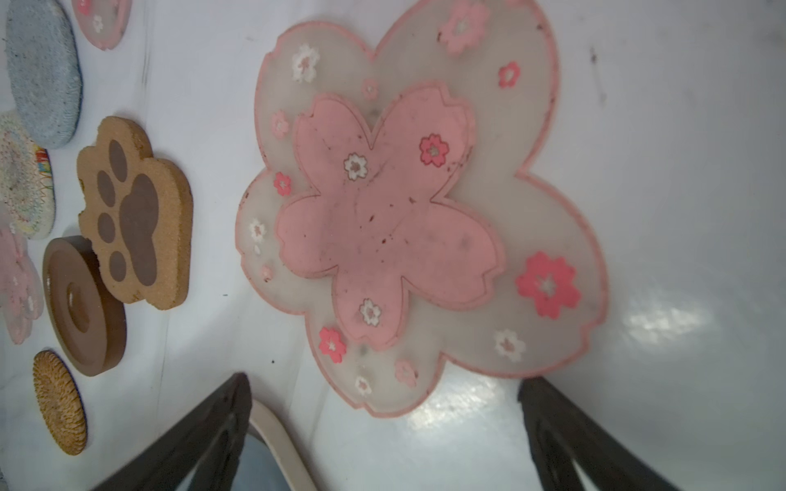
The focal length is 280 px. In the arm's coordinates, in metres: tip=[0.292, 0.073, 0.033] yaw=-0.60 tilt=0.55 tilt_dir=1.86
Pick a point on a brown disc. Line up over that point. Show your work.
Brown disc: at (86, 312)
Where the gripper would land: (402, 355)
Gap right in the image ≈ -0.270 m
Gap up in the image ≈ -0.026 m (measured parallel to the ground, though from here the point appears above the landing spot)
Image right, in the arm's axes = (cos(yaw), sin(yaw)) = (cos(-0.60), sin(-0.60)) = (0.825, -0.565)
Image up, in the arm's axes = (-sin(yaw), cos(yaw)) = (0.565, 0.825)
Move = gap right × image right + gap up × image up = -0.270 × (0.825, -0.565) + (-0.026) × (0.565, 0.825) = (-0.237, 0.131) m
New position = tip + move = (0.292, 0.073) + (-0.237, 0.131) = (0.055, 0.204) m
Length of the move = √((-0.237)² + 0.131²) = 0.271 m
Lined up to begin with (within 0.02 m)? 0.271 ≥ 0.02, so no
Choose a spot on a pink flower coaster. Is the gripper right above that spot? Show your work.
Pink flower coaster: at (402, 234)
Where the gripper would land: (402, 355)
Gap right in the image ≈ 0.000 m
Gap up in the image ≈ 0.047 m
Image right, in the arm's axes = (cos(yaw), sin(yaw)) = (cos(-0.60), sin(-0.60)) = (0.825, -0.565)
Image up, in the arm's axes = (-sin(yaw), cos(yaw)) = (0.565, 0.825)
Move = gap right × image right + gap up × image up = 0.000 × (0.825, -0.565) + 0.047 × (0.565, 0.825) = (0.027, 0.039) m
New position = tip + move = (0.292, 0.073) + (0.027, 0.039) = (0.319, 0.112) m
Length of the move = √(0.027² + 0.039²) = 0.047 m
Lined up (within 0.02 m)? 0.047 ≥ 0.02, so no
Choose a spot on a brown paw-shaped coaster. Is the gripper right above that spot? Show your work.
Brown paw-shaped coaster: at (135, 219)
Where the gripper would land: (402, 355)
Gap right in the image ≈ -0.179 m
Gap up in the image ≈ 0.049 m
Image right, in the arm's axes = (cos(yaw), sin(yaw)) = (cos(-0.60), sin(-0.60)) = (0.825, -0.565)
Image up, in the arm's axes = (-sin(yaw), cos(yaw)) = (0.565, 0.825)
Move = gap right × image right + gap up × image up = -0.179 × (0.825, -0.565) + 0.049 × (0.565, 0.825) = (-0.120, 0.142) m
New position = tip + move = (0.292, 0.073) + (-0.120, 0.142) = (0.172, 0.215) m
Length of the move = √((-0.120)² + 0.142²) = 0.186 m
Lined up (within 0.02 m)? 0.186 ≥ 0.02, so no
